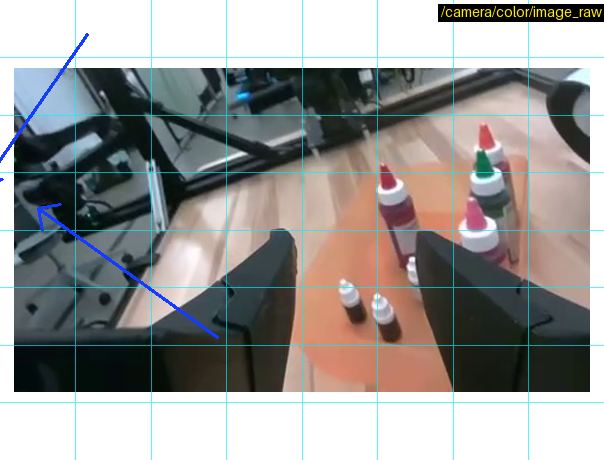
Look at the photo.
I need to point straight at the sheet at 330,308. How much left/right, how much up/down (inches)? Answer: left: 0.0 in and down: 7.9 in
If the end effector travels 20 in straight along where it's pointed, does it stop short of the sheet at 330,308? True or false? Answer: false
